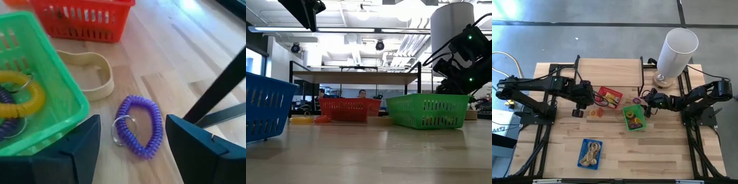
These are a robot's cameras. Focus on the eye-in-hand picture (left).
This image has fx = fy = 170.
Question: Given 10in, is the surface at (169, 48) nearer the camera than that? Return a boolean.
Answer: True

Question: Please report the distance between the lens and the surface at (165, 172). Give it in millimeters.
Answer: That's 124mm.

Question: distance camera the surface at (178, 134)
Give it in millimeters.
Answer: I'd say 87mm.

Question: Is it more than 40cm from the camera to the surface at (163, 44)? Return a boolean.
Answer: False

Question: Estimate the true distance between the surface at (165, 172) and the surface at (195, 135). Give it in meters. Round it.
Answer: Around 0.06m.

